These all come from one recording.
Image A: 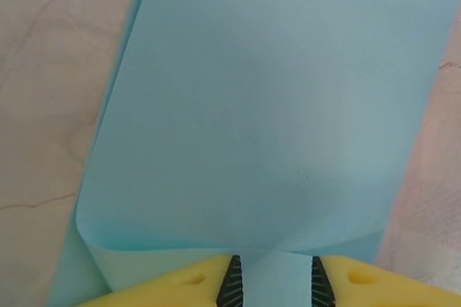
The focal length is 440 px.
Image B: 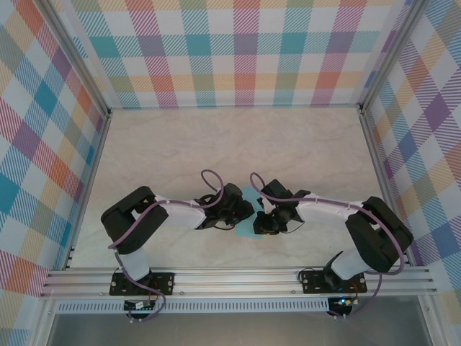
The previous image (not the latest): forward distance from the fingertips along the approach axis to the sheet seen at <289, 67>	2 cm
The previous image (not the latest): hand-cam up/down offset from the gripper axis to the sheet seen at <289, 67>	4 cm up
